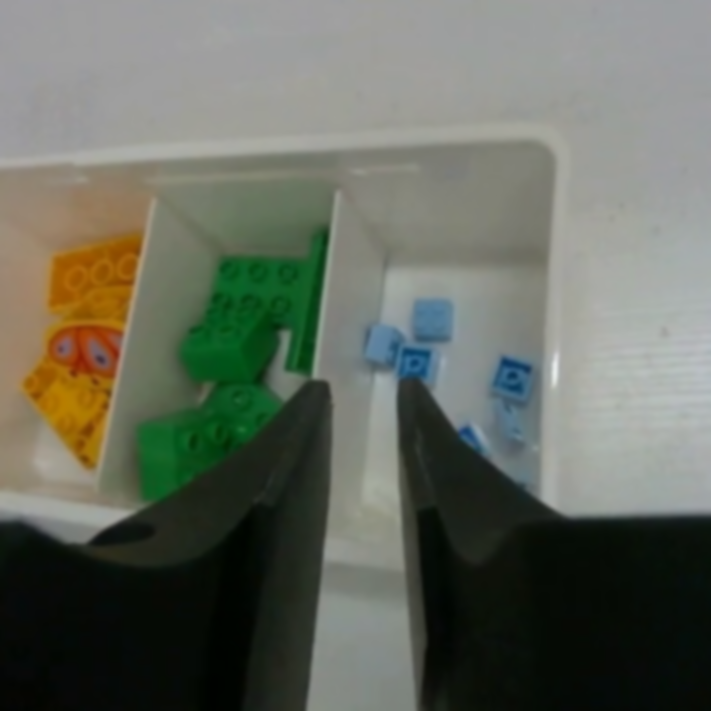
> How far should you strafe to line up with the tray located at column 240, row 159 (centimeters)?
left: 5 cm
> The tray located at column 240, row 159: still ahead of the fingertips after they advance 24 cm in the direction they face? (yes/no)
no
